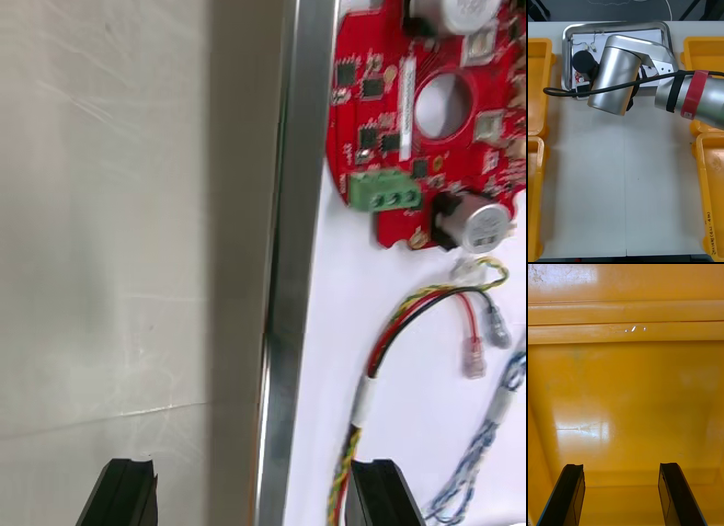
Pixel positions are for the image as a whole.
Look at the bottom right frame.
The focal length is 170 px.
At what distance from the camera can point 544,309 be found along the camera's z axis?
13.2 cm

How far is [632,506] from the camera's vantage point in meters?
0.29

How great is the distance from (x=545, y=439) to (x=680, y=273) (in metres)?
0.29

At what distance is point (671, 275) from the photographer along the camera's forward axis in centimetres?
17.7

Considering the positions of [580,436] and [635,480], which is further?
[635,480]

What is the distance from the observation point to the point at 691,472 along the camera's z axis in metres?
0.31

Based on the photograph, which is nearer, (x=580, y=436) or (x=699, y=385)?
(x=699, y=385)

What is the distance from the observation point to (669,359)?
0.709ft

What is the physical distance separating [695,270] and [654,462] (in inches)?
10.89

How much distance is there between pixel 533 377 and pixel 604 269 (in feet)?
0.52

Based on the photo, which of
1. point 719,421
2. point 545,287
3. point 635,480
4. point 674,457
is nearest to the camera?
point 545,287

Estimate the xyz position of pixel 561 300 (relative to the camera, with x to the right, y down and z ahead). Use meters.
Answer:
(-0.073, -0.107, 0.185)

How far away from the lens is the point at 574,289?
18.1 centimetres

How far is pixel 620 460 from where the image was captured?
11.44 inches

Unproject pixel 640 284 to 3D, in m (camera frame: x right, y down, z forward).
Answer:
(0.016, -0.120, 0.181)

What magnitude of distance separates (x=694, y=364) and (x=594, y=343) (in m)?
0.14

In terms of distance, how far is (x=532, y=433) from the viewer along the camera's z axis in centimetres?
25.1
